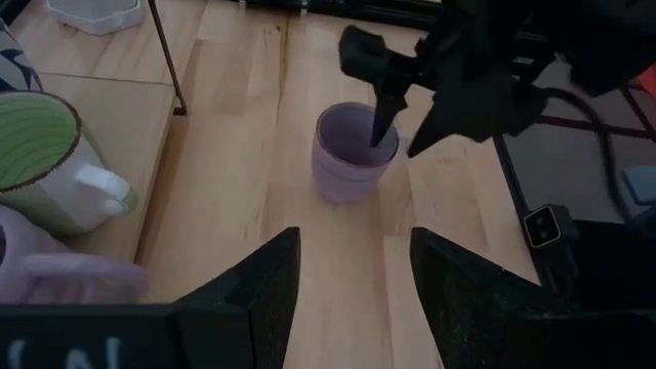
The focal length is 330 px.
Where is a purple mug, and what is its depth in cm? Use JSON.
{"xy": [346, 123], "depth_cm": 37.5}
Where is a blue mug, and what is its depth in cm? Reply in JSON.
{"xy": [18, 77], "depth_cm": 29.5}
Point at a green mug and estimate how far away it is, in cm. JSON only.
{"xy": [59, 188], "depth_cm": 22.7}
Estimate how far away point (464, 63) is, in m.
0.25
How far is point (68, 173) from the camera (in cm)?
22.7
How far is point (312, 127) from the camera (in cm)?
47.3
